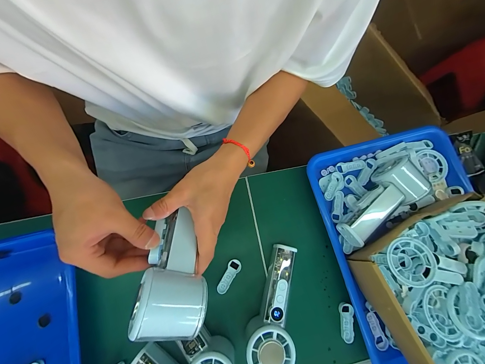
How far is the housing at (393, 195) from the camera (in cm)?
32.2
